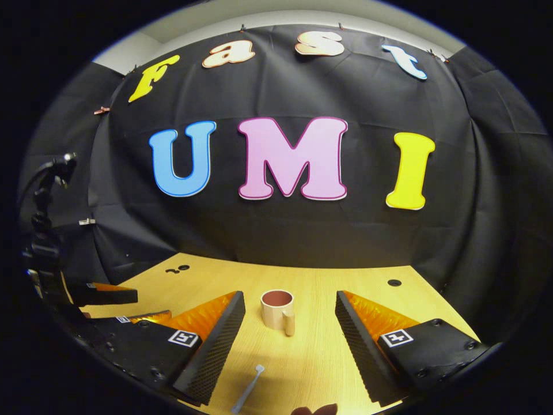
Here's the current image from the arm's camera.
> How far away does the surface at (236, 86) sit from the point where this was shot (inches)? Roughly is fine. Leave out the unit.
21
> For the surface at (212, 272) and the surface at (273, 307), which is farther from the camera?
surface at (212, 272)
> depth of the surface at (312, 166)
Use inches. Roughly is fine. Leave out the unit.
22
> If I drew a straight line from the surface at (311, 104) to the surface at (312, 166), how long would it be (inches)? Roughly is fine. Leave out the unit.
10
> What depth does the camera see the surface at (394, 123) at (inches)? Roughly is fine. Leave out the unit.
19
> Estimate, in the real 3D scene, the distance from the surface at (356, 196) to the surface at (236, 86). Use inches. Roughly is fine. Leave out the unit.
25
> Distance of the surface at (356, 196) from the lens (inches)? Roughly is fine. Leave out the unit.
22
